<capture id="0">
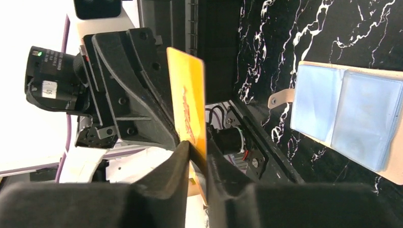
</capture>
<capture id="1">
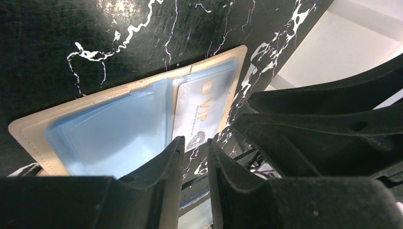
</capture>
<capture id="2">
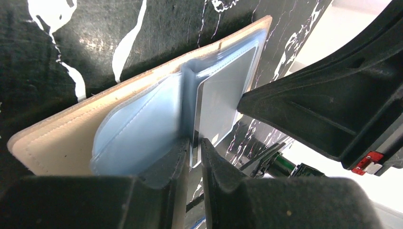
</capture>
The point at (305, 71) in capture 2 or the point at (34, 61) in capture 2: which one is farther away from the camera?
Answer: point at (305, 71) in capture 2
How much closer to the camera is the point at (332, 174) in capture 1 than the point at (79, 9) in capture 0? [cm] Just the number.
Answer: 5.8
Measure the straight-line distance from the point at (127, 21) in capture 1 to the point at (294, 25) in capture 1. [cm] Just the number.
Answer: 16.4
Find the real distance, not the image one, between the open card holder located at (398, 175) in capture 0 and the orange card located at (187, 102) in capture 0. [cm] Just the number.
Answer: 22.3
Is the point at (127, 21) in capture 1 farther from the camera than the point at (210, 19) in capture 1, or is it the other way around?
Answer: point at (210, 19) in capture 1
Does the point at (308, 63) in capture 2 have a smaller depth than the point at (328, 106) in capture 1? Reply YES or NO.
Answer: NO
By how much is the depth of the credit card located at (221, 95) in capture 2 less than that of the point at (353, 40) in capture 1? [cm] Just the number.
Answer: 7.3
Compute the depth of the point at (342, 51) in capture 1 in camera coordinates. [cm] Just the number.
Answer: 21.1
